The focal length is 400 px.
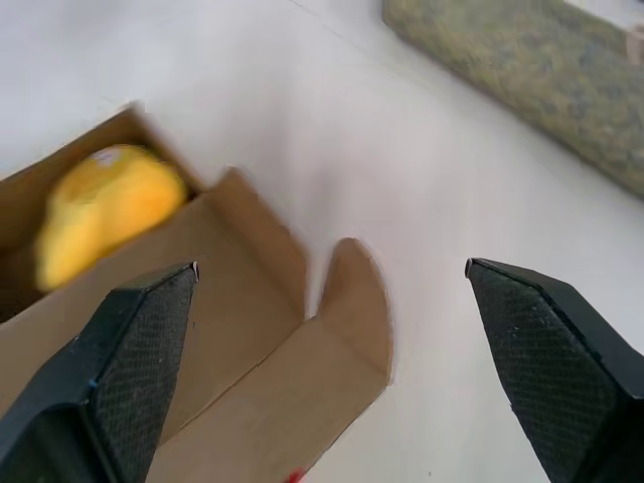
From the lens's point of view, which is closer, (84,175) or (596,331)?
(596,331)

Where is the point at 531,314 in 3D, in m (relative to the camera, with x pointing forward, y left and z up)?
(0.073, -0.040, -0.014)

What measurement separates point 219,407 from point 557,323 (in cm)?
15.5

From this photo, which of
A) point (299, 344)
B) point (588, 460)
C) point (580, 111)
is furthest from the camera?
point (580, 111)

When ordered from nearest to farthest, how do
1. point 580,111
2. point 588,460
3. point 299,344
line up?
point 588,460 → point 299,344 → point 580,111

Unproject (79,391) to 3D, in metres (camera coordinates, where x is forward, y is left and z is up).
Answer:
(0.055, 0.033, -0.021)

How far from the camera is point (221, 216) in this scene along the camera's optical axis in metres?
0.22

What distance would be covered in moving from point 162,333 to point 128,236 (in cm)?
14.6

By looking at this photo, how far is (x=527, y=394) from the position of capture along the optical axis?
0.07 meters

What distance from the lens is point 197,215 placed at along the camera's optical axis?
0.22 metres

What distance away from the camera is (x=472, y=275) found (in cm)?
10.1

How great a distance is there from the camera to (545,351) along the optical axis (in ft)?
0.23

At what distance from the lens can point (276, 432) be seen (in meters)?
0.17

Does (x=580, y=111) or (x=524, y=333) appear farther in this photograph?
(x=580, y=111)

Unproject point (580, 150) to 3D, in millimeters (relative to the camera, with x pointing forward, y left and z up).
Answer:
(297, -202, 68)

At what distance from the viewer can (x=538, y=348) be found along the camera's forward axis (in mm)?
71

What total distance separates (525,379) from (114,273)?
0.19 metres

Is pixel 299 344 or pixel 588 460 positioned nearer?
pixel 588 460

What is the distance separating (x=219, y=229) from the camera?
0.718 ft

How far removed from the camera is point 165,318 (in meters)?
0.08

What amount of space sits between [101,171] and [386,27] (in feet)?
0.99

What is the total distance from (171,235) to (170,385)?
139 mm
